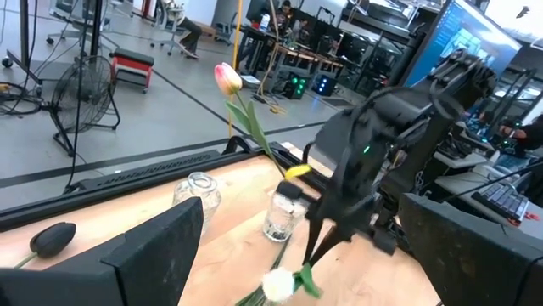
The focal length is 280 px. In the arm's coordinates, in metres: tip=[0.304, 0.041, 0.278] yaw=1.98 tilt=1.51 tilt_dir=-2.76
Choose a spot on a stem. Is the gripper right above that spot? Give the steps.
Stem: at (32, 255)
Going straight down, the gripper lands: below the image
Offset right in the image ≈ -0.202 m
Offset up in the image ≈ 0.156 m
Image right, in the arm's axes = (cos(yaw), sin(yaw)) = (cos(1.98), sin(1.98)) = (-0.398, 0.917)
Image up, in the arm's axes = (-sin(yaw), cos(yaw)) = (-0.917, -0.398)
Move = offset right × image right + offset up × image up = -0.202 × (-0.398, 0.917) + 0.156 × (-0.917, -0.398) = (-0.063, -0.247) m
Target = tip + move = (0.304, 0.041) + (-0.063, -0.247) = (0.241, -0.206) m
Length of the move = √((-0.063)² + (-0.247)²) = 0.255 m
Lined up (within 0.02 m)? 0.255 ≥ 0.02, so no
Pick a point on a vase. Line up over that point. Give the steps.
Vase: at (198, 186)
Going straight down, the gripper lands: below the image
Offset right in the image ≈ -0.053 m
Offset up in the image ≈ 0.267 m
Image right, in the arm's axes = (cos(yaw), sin(yaw)) = (cos(1.98), sin(1.98)) = (-0.398, 0.917)
Image up, in the arm's axes = (-sin(yaw), cos(yaw)) = (-0.917, -0.398)
Move = offset right × image right + offset up × image up = -0.053 × (-0.398, 0.917) + 0.267 × (-0.917, -0.398) = (-0.224, -0.155) m
Target = tip + move = (0.304, 0.041) + (-0.224, -0.155) = (0.080, -0.114) m
Length of the move = √((-0.224)² + (-0.155)²) = 0.272 m
Already lined up (within 0.02 m)? 0.272 ≥ 0.02, so no
